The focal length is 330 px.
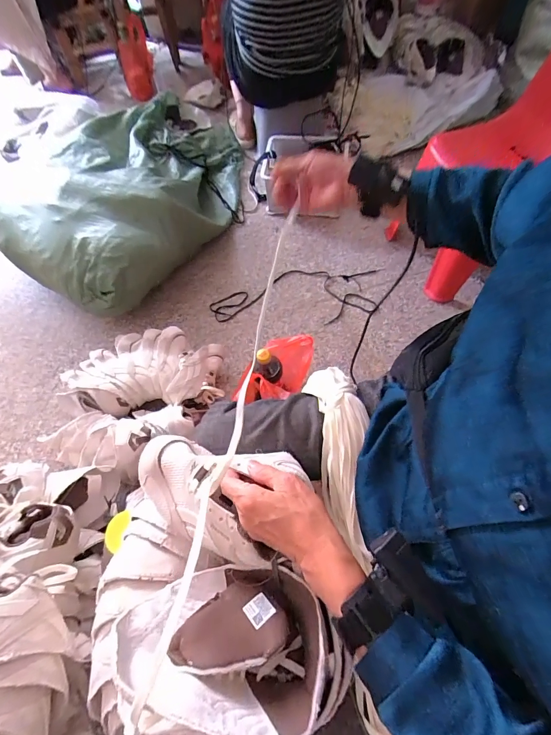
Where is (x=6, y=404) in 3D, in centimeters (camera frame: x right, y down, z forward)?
(-79.9, 10.9, 97.6)

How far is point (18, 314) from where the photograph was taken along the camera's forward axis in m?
1.115

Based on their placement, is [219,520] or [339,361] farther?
[339,361]

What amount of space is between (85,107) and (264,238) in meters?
1.084

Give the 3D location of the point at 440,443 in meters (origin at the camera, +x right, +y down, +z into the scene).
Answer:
(0.150, 0.069, 0.300)

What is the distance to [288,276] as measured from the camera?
1.117 m

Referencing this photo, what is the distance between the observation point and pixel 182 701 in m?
0.246

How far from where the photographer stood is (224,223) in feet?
3.807

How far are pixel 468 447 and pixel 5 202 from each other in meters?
1.919

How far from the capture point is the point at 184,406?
859mm

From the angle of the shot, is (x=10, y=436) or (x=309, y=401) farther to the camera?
(x=10, y=436)

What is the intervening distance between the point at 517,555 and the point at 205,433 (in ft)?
1.137

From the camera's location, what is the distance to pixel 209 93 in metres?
1.596

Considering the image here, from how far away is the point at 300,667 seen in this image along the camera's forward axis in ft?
1.089

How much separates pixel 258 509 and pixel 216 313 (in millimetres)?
832

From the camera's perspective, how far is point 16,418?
94.8cm

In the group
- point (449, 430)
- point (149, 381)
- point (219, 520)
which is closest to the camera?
point (449, 430)

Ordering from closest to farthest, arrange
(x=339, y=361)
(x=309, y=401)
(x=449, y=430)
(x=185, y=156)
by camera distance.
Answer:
(x=449, y=430), (x=309, y=401), (x=339, y=361), (x=185, y=156)

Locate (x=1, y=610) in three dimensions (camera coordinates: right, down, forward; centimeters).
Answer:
(-28.8, 25.5, 34.5)

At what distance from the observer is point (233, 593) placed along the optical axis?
1.163 ft

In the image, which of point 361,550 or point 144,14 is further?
point 144,14

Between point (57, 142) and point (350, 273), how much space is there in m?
1.253

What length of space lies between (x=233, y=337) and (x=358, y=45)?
131.0 centimetres
